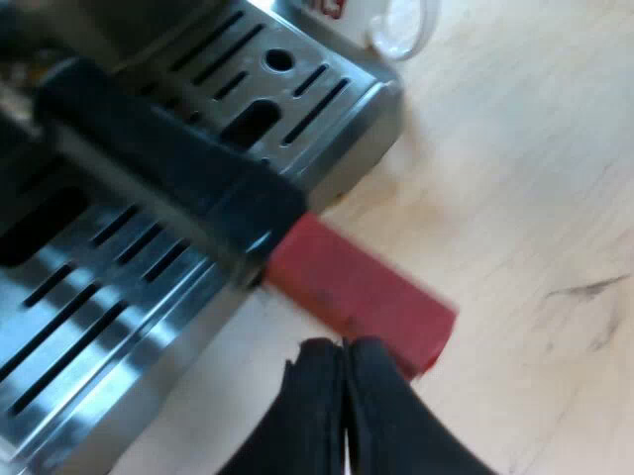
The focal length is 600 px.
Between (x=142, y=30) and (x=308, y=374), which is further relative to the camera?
(x=142, y=30)

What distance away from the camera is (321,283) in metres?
0.15

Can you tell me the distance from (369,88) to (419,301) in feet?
0.78

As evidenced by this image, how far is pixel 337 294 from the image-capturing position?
14.6 cm

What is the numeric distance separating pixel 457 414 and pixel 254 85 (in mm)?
217

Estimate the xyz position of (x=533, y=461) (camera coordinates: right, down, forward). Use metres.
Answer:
(0.112, 0.113, 0.326)

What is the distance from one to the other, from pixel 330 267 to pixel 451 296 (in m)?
0.23

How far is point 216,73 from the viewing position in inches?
13.54

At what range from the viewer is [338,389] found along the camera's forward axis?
0.339 ft

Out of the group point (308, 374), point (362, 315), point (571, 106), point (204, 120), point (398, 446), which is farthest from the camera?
point (571, 106)

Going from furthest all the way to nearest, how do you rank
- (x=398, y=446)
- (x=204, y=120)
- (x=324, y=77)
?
(x=324, y=77), (x=204, y=120), (x=398, y=446)

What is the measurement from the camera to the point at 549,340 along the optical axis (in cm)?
36.1

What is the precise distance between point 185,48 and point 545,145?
257mm

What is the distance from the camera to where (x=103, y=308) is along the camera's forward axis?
0.27m

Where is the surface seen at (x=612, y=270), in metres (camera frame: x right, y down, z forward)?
(0.186, 0.012, 0.392)

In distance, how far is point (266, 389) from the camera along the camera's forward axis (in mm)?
324

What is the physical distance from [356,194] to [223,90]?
107 mm

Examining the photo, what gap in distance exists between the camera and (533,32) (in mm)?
492

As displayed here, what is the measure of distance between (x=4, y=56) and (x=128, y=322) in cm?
12.9

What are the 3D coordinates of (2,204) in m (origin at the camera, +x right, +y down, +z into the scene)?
(-0.154, -0.023, 0.289)

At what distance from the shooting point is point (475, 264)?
379 mm

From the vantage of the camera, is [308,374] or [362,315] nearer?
[308,374]

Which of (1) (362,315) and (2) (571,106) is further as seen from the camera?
(2) (571,106)
